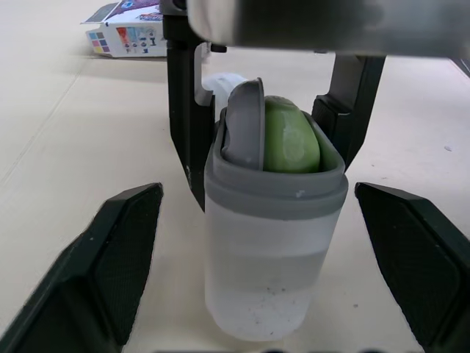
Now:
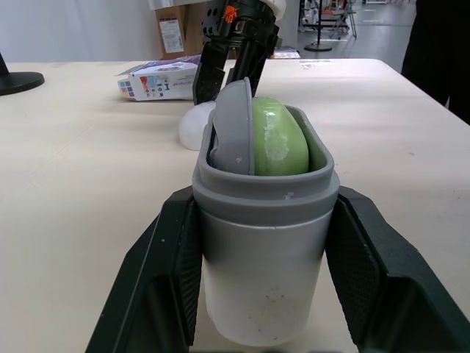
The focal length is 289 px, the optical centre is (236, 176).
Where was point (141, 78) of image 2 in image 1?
[118, 29]
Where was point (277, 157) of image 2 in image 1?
moved
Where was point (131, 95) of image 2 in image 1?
[106, 51]
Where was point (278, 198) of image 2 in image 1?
moved
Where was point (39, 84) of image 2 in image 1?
out of view
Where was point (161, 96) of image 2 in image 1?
[145, 53]
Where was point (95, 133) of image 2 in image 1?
[72, 112]
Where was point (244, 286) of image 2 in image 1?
moved
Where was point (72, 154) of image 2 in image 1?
[50, 149]
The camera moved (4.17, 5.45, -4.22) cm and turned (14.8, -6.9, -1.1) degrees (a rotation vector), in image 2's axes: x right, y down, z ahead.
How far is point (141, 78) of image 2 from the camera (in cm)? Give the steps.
Same point in image 1: (118, 29)
Lens distortion: small
With the camera's turn undone = (118, 29) rotated by (-14.8, 6.9, 1.1) degrees = (167, 116)
Disparity in y = 116 - 78 = 38 px
Pixels from centre = 116 - 176 = -60 px
Depth = (focal length * move down - pixels from centre * move ahead) / disparity = (289 * 5.45 - (-60) * (-4.22)) / 38 = (1575.05 - 253.2) / 38 = 1321.85 / 38 = 34.8 cm
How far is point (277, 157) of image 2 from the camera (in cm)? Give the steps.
Same point in image 1: it moved, so can't triangulate
Estimated depth ≈ 7.9 cm
